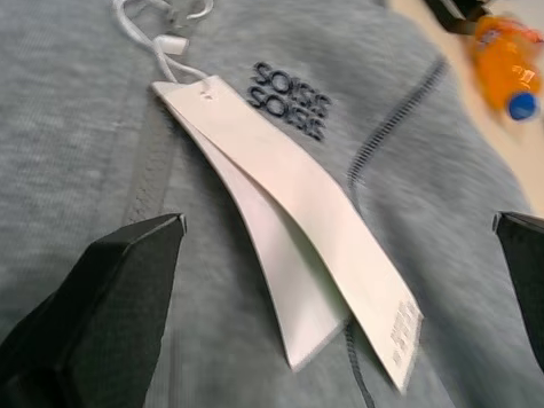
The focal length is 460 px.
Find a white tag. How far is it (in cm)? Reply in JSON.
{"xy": [245, 128], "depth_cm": 16.8}
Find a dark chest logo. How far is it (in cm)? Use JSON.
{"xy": [276, 92], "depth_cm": 20.6}
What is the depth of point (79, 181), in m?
0.129
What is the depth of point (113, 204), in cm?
13.2
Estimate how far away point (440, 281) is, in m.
0.211
